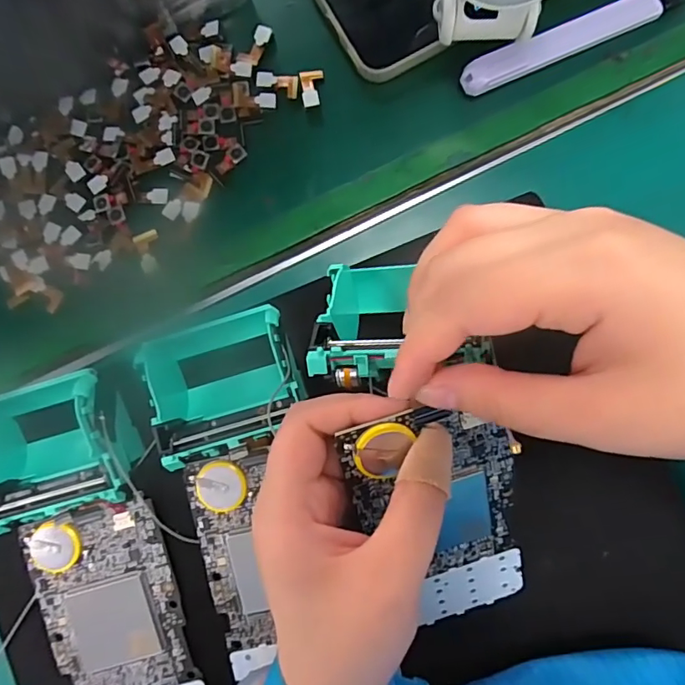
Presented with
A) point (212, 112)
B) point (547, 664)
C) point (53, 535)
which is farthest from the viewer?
point (212, 112)

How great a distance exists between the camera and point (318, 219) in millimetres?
259

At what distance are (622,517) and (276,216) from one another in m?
0.235

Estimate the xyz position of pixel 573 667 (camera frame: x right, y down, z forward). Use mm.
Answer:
(99, 139, 211)

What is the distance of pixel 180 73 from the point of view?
0.882 ft

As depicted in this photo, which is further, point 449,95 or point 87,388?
point 449,95

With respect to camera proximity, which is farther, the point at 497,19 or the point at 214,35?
the point at 214,35

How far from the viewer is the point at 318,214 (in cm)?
26.0

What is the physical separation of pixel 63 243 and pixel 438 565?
0.246 m

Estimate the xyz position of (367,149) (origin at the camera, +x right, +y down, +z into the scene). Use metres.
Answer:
(0.013, -0.104, 0.266)

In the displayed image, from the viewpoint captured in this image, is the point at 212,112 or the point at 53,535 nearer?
the point at 53,535

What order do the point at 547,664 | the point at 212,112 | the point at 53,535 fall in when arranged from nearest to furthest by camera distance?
the point at 547,664, the point at 53,535, the point at 212,112

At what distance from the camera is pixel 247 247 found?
0.260 metres

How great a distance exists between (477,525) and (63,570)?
19.8cm

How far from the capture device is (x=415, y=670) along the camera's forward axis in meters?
0.226

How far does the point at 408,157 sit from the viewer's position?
264mm

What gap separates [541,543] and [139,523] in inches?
7.88

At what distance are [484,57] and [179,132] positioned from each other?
165 mm

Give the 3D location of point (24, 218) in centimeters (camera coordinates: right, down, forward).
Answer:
(-16.8, -6.6, 26.1)

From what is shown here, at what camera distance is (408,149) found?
264mm

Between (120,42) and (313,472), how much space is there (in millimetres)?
252

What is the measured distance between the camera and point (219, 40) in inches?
10.66

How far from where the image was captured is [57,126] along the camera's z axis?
26.5 cm
